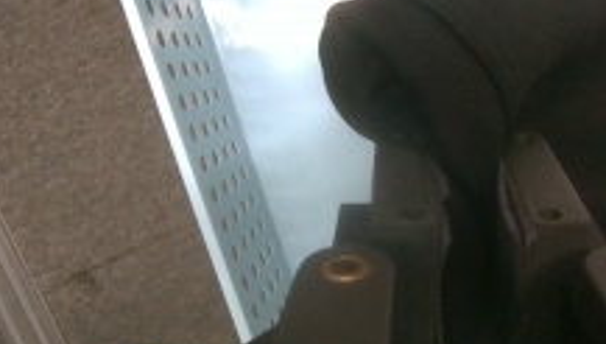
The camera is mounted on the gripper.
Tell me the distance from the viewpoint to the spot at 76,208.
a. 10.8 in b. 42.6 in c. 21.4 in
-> b.
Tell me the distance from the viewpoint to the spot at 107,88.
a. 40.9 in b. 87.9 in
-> a.
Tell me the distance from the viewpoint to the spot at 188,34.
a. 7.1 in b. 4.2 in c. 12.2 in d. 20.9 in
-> c.
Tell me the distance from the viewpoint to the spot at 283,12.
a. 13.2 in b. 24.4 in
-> a.
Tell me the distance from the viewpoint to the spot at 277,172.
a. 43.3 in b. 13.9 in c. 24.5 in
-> b.
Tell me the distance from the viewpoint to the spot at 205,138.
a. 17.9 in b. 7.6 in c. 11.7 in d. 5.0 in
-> c.
